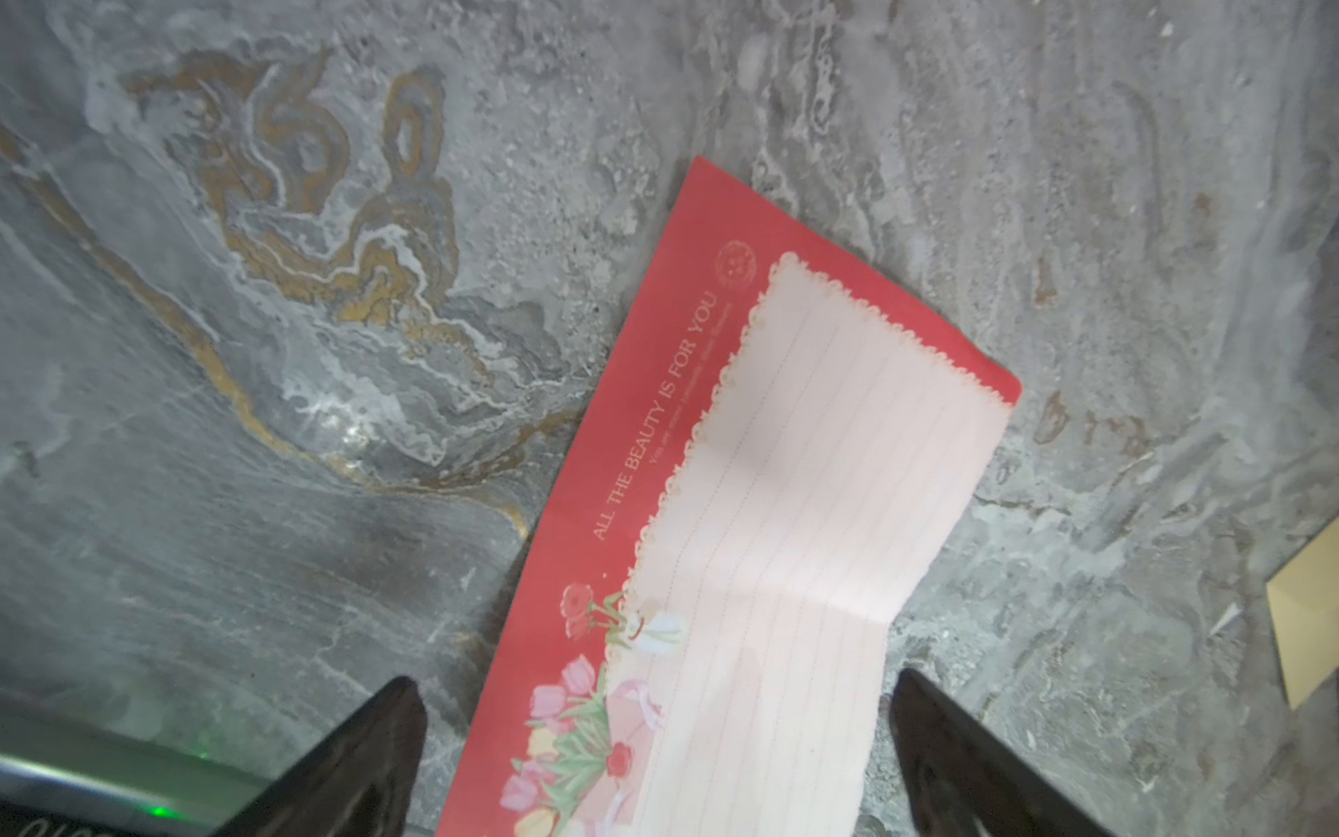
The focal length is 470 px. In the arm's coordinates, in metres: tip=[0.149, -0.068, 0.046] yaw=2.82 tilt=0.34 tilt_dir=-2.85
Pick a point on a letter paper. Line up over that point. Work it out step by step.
Letter paper: pixel (769, 522)
Going straight down, the gripper lands at: (623, 592)
Error right in the image ≈ 0.043 m
Error up in the image ≈ 0.013 m
Image right, in the arm's axes = (cos(yaw), sin(yaw)) = (cos(2.82), sin(2.82)) = (-0.949, 0.316)
Image up, in the arm's axes = (-sin(yaw), cos(yaw)) = (-0.316, -0.949)
Move = error right · image right + error up · image up = 0.043 · (-0.949, 0.316) + 0.013 · (-0.316, -0.949) = (-0.045, 0.001) m
Target = tip + move = (0.149, -0.068) + (-0.045, 0.001) = (0.104, -0.067) m
Length of the move = √((-0.045)² + 0.001²) = 0.045 m
Lined up already (within 0.02 m)? 0.045 ≥ 0.02, so no
